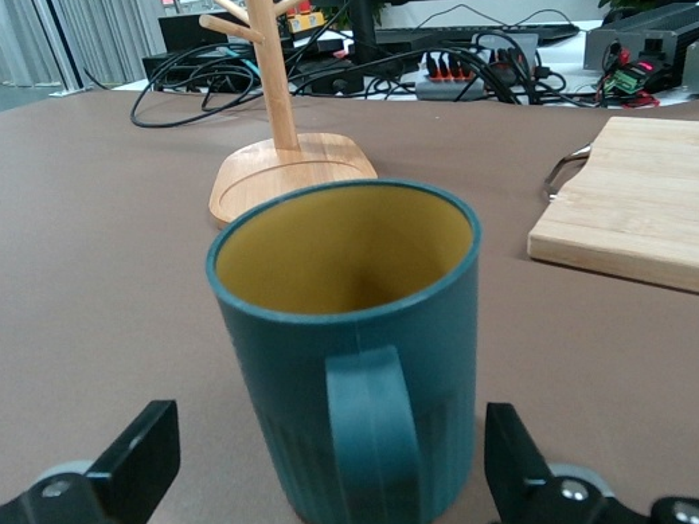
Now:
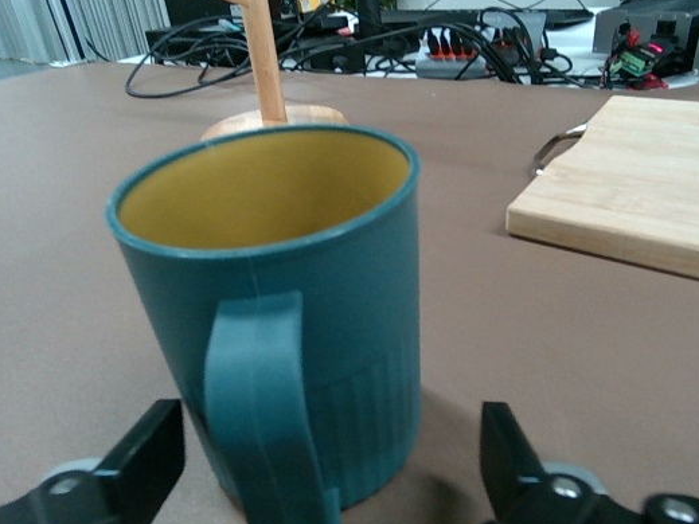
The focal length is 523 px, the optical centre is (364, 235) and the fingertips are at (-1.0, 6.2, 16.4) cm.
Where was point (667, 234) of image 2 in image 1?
[680, 255]
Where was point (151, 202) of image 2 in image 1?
[233, 260]
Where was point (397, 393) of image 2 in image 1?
[462, 424]
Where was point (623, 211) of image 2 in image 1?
[637, 234]
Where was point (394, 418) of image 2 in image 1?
[458, 447]
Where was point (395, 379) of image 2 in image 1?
[461, 413]
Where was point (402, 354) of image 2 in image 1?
[467, 390]
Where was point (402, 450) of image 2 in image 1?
[463, 474]
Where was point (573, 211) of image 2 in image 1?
[590, 235]
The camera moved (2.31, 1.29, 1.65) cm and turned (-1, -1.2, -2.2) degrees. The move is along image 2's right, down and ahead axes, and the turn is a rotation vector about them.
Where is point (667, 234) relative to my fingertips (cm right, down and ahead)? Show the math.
In image 1: (680, 255)
Lens distortion: small
Corrected for the turn = (680, 255) rotated by (1, 1.2, 2.2) degrees = (694, 259)
Shift in x = 694 - 667 = 27 px
Pixels from centre = 694 - 364 = 330 px
Depth = (focal length * move right - pixels from centre * move ahead) / shift = (523 * 2.31 - 330 * 1.65) / 27 = (1208.13 - 544.5) / 27 = 663.63 / 27 = 24.6 cm
Right of the camera: about 14.4 cm
Down from the camera: about -0.1 cm
From the fingertips = (right, down, depth) - fingertips = (14.4, -0.1, 24.6) - (-1.0, 6.2, 16.4) = (15.4, -6.3, 8.2) cm
If I closed now, would that point be between the fingertips? no
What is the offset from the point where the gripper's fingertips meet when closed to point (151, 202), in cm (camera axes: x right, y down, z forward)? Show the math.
In image 1: (233, 260)
Lens distortion: small
Corrected for the turn = (233, 260) rotated by (1, 1.2, 2.2) degrees = (244, 246)
Shift in x = 244 - 151 = 93 px
Pixels from centre = 244 - 364 = -120 px
Depth = (focal length * move right - pixels from centre * move ahead) / shift = (523 * 2.31 - (-120) * 1.65) / 93 = (1208.13 - (-198)) / 93 = 1406.13 / 93 = 15.1 cm
Right of the camera = (x - centre x) * depth / focal length = (151 - 364) * 15.1 / 523 = -6.1 cm
Down from the camera = (y - centre y) * depth / focal length = (202 - 235) * 15.1 / 523 = -1.0 cm
From the fingertips = (right, down, depth) - fingertips = (-6.1, -1.0, 15.1) - (-1.0, 6.2, 16.4) = (-5.1, -7.2, -1.3) cm
If I closed now, would that point be between the fingertips? no
